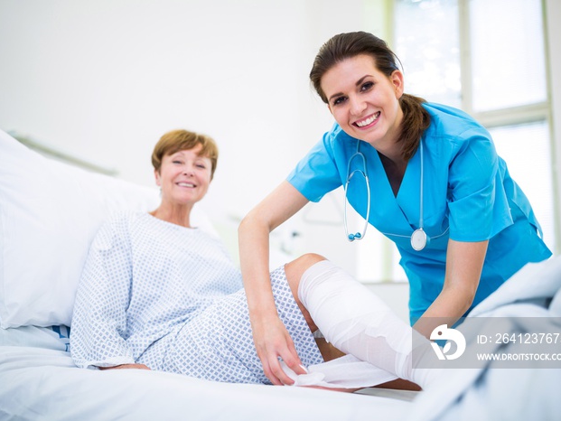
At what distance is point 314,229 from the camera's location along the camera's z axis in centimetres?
335

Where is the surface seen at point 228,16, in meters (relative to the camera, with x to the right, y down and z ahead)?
(-0.29, -1.06, 2.55)

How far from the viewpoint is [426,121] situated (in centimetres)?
106

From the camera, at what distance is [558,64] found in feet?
9.58

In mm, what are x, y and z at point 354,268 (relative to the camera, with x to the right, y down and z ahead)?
(498, 392, 3173)

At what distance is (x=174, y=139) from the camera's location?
1486 millimetres

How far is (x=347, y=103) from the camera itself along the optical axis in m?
1.02

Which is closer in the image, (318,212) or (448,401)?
(448,401)

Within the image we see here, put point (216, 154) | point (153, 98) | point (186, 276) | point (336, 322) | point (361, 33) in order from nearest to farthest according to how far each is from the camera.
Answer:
1. point (336, 322)
2. point (361, 33)
3. point (186, 276)
4. point (216, 154)
5. point (153, 98)

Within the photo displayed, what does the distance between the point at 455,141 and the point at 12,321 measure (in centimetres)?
103

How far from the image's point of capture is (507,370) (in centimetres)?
52

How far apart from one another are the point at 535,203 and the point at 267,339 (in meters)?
2.80

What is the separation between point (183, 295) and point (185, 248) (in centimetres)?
20

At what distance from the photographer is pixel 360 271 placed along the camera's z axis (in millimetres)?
3319

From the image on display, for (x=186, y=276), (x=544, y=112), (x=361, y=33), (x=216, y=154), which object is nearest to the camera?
(x=361, y=33)

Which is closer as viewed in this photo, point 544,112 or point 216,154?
point 216,154

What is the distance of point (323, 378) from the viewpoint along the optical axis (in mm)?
832

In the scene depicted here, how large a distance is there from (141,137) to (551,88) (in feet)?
8.26

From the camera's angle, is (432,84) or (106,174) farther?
(432,84)

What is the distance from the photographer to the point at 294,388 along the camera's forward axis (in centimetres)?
75

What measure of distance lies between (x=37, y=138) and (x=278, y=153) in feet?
5.63

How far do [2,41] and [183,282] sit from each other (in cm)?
95

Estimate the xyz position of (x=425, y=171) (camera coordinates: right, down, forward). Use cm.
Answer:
(32, -9, 105)
